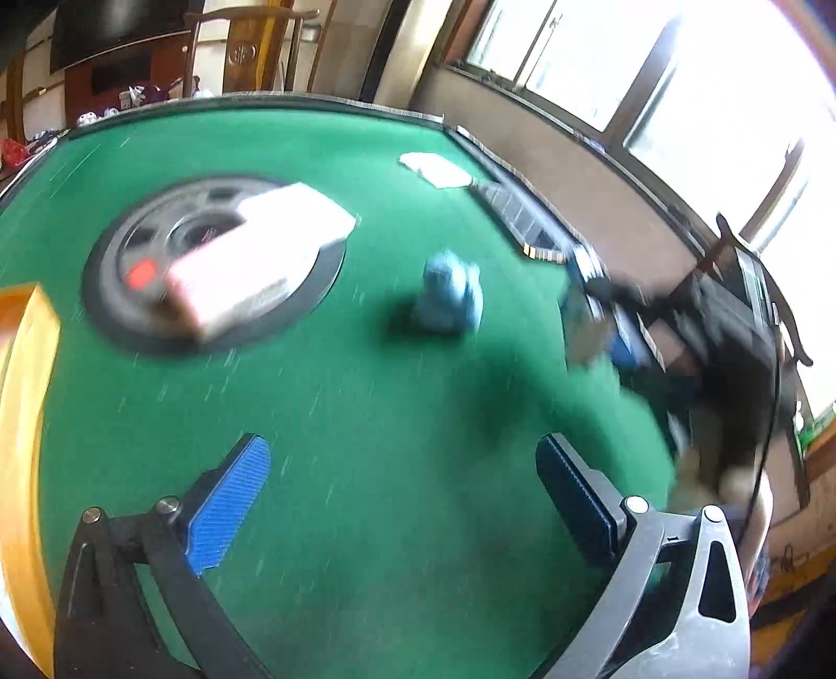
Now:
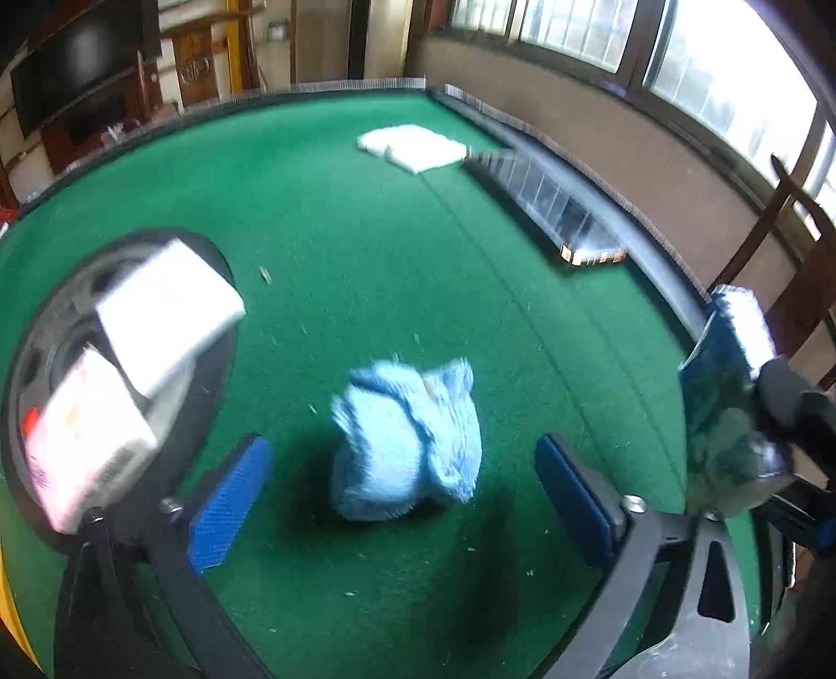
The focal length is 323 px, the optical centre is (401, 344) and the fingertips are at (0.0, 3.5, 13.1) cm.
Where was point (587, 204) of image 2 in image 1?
[545, 225]
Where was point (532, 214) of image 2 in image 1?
[508, 225]
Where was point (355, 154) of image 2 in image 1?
[395, 165]
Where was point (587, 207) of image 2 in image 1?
[544, 227]
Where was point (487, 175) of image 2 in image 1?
[482, 197]
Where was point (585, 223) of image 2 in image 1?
[542, 236]
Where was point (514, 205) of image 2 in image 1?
[498, 218]
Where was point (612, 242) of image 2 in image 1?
[556, 248]
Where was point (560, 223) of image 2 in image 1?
[528, 234]
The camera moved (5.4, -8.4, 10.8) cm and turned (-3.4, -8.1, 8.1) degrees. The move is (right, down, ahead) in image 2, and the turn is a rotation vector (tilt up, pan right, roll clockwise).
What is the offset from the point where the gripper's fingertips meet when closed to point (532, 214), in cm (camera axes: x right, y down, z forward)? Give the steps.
Match in image 1: (508, 225)
Lens distortion: too large to triangulate
Depth by eye ≈ 20.6 cm
Right of the camera ≈ 9.4 cm
Down from the camera ≈ -9.4 cm
Offset = (right, down, depth) − fingertips = (9.4, -9.4, 20.6) − (0.0, 3.5, 13.1) = (9.4, -12.9, 7.5) cm
Between the fingers? no
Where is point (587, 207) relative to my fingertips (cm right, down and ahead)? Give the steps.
Match in image 1: (544, 227)
Lens distortion: large, but it has little effect on this depth
Corrected for the turn = (544, 227) rotated by (3.4, 8.1, -8.1) degrees = (585, 170)
Disparity in y = 170 − 207 = -37 px
Pixels from centre = 170 − 344 = -174 px
Depth = (focal length × move down − pixels from centre × move ahead) / disparity = (323 × (-8.4) − (-174) × 10.8) / (-37) = (-2713.2 − (-1879.2)) / (-37) = -834 / (-37) = 22.5 cm
Right of the camera ≈ 15.9 cm
Down from the camera ≈ -11.8 cm
Offset = (right, down, depth) − fingertips = (15.9, -11.8, 22.5) − (0.0, 3.5, 13.1) = (15.9, -15.3, 9.4) cm
Between the fingers? no
